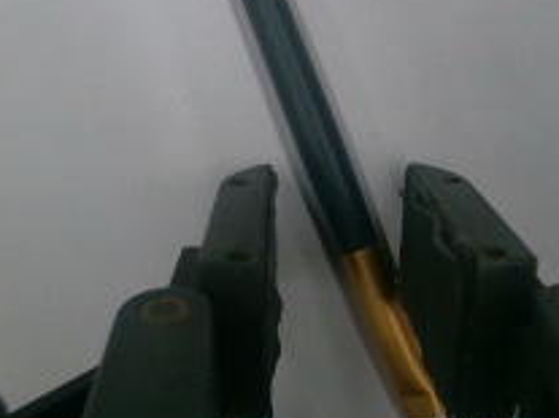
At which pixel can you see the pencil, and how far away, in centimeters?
(284,66), 10.4 centimeters

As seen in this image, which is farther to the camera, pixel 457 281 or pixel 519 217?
pixel 519 217

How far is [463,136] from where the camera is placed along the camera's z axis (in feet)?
0.36

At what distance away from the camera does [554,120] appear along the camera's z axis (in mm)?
109

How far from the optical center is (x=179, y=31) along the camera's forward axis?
10.7 cm

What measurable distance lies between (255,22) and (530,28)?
2.01 inches

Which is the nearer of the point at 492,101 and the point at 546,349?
the point at 546,349

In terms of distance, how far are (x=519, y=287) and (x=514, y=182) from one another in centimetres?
5.0

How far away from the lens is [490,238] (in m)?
0.07

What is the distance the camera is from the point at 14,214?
11.4 cm

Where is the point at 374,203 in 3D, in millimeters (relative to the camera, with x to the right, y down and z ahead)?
(17, -1, 106)

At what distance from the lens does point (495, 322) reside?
6.8 cm

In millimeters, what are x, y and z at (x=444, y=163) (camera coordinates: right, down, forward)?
(31, -9, 111)

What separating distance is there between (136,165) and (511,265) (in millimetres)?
72

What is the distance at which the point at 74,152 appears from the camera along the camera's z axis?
11.2 cm

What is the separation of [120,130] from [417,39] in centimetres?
5.8

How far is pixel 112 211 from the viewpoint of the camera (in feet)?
0.37

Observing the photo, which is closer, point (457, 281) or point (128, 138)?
point (457, 281)
